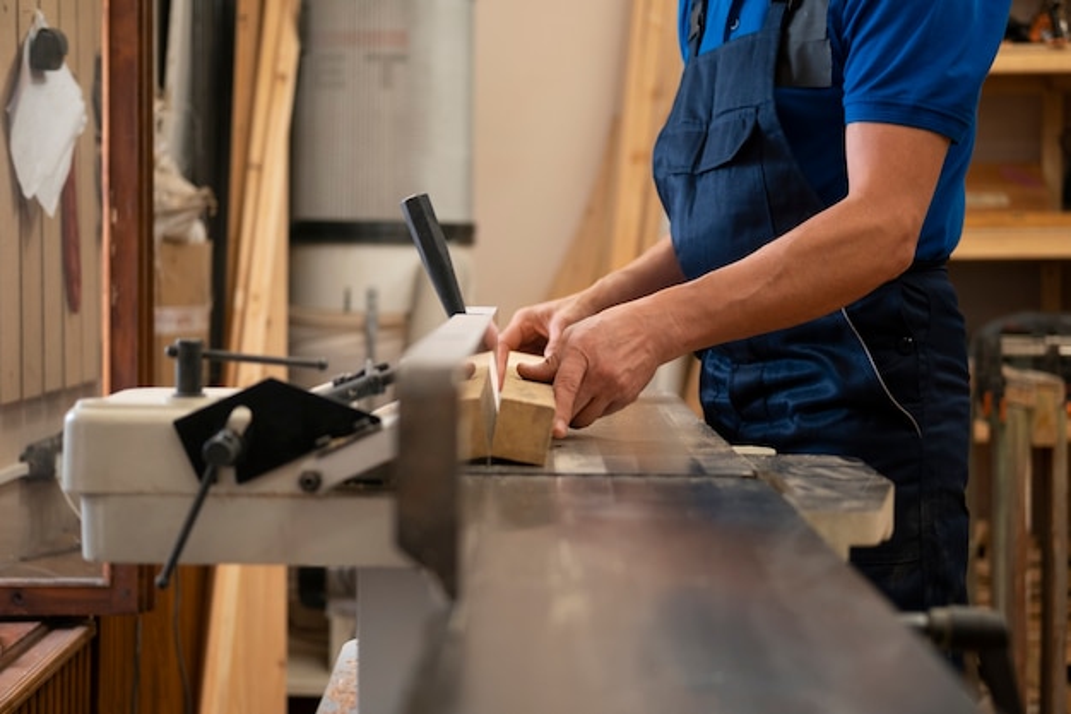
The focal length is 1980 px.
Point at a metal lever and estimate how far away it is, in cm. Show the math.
Location: (433, 250)
Endpoints: (411, 196), (457, 314)
Size in the image = √((457 − 411)² + (314 − 196)²) = 127 px
Real size ≈ 12.6 cm
Depth = focal length × real size / size in the image = 1980 × 12.6 / 127 = 196.4 cm
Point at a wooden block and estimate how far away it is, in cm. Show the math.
Location: (524, 416)
Endpoints: (522, 463), (524, 355)
Size in the image = √((524 − 522)² + (463 − 355)²) = 108 px
Real size ≈ 9.7 cm
Depth = focal length × real size / size in the image = 1980 × 9.7 / 108 = 177.8 cm
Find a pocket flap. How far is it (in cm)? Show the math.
Location: (726, 139)
Endpoints: (698, 170), (751, 112)
Size in the image = √((751 − 698)² + (170 − 112)²) = 79 px
Real size ≈ 8.6 cm
Depth = focal length × real size / size in the image = 1980 × 8.6 / 79 = 215.5 cm
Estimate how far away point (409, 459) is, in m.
1.394
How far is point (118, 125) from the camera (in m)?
2.419
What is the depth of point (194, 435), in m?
1.614
